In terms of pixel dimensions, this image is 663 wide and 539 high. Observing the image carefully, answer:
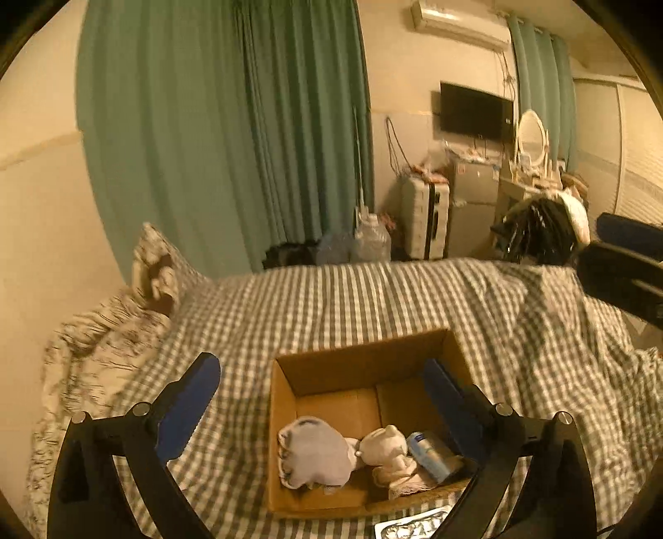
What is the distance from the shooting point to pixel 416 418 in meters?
0.304

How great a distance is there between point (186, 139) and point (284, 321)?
3.368ft

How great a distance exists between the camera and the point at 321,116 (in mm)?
1737

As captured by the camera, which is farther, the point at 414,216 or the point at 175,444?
the point at 414,216

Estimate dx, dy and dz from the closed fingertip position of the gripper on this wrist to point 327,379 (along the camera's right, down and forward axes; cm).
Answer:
(0.9, 9.6, 20.2)

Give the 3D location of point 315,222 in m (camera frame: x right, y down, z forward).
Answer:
(-0.057, -0.549, 2.265)

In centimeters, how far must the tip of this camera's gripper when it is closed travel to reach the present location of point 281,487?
18.5

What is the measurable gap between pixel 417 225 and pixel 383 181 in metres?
0.552

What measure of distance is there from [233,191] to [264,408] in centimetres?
144.7

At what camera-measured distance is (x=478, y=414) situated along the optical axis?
2.59 inches

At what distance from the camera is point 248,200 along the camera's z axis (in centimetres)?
173.3

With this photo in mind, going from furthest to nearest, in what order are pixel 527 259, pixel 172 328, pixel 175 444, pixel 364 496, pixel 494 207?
pixel 494 207, pixel 527 259, pixel 172 328, pixel 364 496, pixel 175 444

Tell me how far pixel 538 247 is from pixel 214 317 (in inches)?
58.54

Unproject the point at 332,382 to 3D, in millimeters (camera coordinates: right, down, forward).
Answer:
(14, 138, 338)

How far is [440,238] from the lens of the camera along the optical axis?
173.7 centimetres

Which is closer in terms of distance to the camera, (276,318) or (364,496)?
(364,496)

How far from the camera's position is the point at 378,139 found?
180.4 cm

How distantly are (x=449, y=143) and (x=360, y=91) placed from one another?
2.788 ft

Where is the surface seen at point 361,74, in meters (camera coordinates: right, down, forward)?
(0.316, -1.664, 1.506)

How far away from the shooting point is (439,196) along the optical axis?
1.560 meters

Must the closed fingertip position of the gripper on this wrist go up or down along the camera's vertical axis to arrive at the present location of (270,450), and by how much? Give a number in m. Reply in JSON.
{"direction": "down", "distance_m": 0.130}

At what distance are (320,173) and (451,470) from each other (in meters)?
2.174

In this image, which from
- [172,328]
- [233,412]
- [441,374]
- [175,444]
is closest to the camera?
[175,444]

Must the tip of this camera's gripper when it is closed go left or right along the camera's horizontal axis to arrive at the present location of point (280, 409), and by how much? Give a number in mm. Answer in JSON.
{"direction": "left", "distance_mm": 48}

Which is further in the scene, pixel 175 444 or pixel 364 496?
pixel 364 496

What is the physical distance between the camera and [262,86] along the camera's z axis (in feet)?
5.264

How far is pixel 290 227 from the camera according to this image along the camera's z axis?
2.314 meters
